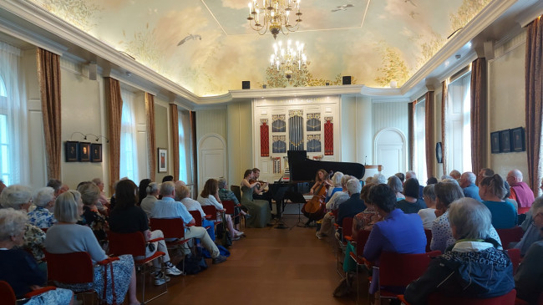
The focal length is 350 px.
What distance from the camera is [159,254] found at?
13.7 feet

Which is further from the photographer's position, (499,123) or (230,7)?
(230,7)

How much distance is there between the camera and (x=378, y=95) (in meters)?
12.8

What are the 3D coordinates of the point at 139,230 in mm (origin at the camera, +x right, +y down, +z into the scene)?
(-1522, 899, 4020)

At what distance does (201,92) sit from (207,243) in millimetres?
9457

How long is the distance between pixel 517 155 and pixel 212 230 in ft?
18.9

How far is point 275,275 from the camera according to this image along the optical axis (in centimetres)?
492

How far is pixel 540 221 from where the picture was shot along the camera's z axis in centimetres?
257

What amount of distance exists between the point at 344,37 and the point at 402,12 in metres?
2.73

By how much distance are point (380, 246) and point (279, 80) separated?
11321 mm

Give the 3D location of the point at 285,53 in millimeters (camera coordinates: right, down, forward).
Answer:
(506, -3653, 12766)

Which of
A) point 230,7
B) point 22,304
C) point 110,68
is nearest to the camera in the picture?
point 22,304

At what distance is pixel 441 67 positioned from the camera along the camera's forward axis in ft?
29.5

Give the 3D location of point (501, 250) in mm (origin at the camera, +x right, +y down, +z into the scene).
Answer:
(1342, 570, 2025)

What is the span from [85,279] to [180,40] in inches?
371

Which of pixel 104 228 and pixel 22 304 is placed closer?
pixel 22 304

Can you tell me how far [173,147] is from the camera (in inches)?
487

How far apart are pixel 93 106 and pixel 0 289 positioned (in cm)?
687

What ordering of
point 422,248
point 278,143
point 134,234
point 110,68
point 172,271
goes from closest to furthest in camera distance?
point 422,248, point 134,234, point 172,271, point 110,68, point 278,143

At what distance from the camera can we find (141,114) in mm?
10688

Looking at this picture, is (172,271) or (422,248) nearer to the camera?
(422,248)

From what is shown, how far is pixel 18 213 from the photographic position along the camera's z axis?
2.65 m

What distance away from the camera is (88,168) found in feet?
26.1
